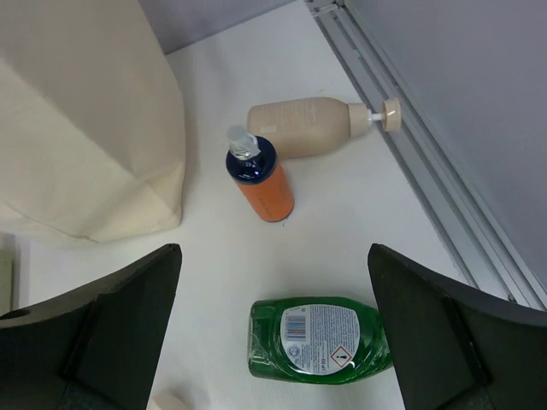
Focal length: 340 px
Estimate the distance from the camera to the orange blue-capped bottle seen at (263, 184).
0.357 metres.
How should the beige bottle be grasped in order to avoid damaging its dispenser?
By its body, not the pump
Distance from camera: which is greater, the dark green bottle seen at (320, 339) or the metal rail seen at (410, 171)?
The metal rail.
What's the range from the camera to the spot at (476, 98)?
0.391 metres.
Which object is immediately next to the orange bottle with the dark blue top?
The beige pump bottle
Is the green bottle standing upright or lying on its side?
Lying on its side
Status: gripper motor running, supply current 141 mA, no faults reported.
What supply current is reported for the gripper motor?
141 mA
